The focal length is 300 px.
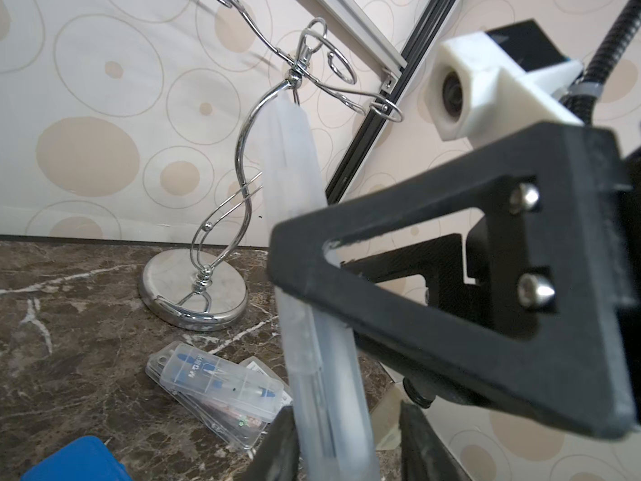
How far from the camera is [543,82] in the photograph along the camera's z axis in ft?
0.36

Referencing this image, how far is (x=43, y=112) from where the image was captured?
1.226 feet

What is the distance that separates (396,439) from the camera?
384 millimetres

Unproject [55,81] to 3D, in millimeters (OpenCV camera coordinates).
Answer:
(-287, -162, 364)

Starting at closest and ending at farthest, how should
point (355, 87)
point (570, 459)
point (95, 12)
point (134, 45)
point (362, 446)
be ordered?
point (362, 446) → point (95, 12) → point (134, 45) → point (570, 459) → point (355, 87)

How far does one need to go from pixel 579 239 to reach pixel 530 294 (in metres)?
0.01

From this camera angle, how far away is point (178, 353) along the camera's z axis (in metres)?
0.33

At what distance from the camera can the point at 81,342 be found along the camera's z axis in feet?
1.08

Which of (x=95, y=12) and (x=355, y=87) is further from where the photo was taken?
(x=355, y=87)

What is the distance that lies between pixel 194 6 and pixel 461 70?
393 millimetres

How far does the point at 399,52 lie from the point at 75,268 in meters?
0.62

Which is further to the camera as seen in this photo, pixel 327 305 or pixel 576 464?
pixel 576 464

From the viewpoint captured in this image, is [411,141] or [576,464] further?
[411,141]

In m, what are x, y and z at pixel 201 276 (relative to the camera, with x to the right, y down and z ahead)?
(-0.167, 0.049, 0.447)

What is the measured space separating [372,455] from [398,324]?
42 mm

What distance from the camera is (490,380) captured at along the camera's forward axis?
0.187 ft

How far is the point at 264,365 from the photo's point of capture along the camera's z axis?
15.53 inches

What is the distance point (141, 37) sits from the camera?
1.249 feet

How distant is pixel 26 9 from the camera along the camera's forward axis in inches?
12.70

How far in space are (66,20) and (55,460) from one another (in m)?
0.38

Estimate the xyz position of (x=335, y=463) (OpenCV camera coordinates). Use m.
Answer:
(0.004, 0.055, 0.079)

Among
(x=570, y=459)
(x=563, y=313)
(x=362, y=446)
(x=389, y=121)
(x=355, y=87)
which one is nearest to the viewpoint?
(x=563, y=313)

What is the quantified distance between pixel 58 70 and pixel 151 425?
0.36 metres
